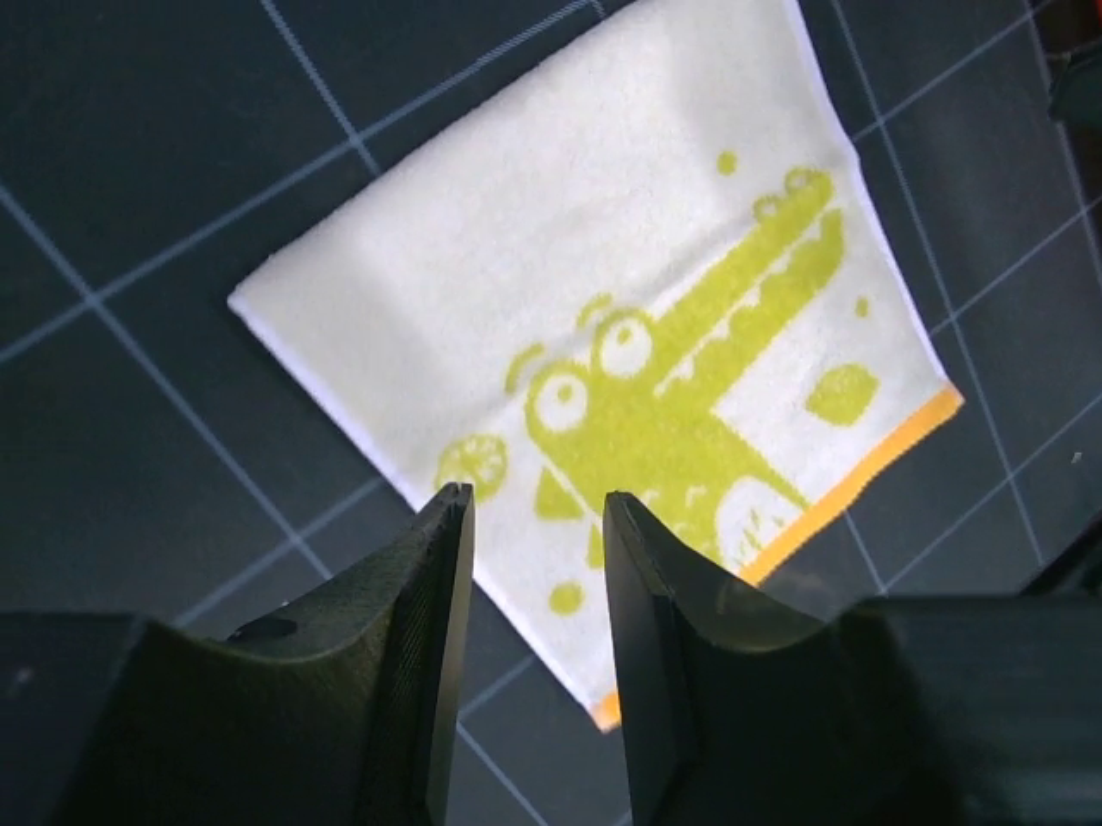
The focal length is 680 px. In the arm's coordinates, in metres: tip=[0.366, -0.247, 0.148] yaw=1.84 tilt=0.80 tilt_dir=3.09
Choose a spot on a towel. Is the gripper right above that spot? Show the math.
Towel: pixel (625, 283)
Where the gripper would land: (442, 426)
Gap right in the image ≈ 0.077 m
Gap up in the image ≈ 0.056 m
Image right, in the arm's axes = (cos(yaw), sin(yaw)) = (cos(1.84), sin(1.84)) = (-0.266, 0.964)
Image up, in the arm's axes = (-sin(yaw), cos(yaw)) = (-0.964, -0.266)
Move = gap right × image right + gap up × image up = 0.077 × (-0.266, 0.964) + 0.056 × (-0.964, -0.266) = (-0.074, 0.059) m
New position = tip + move = (0.366, -0.247) + (-0.074, 0.059) = (0.292, -0.188) m
Distance to move = √((-0.074)² + 0.059²) = 0.095 m
Lined up (within 0.02 m)? 0.095 ≥ 0.02, so no
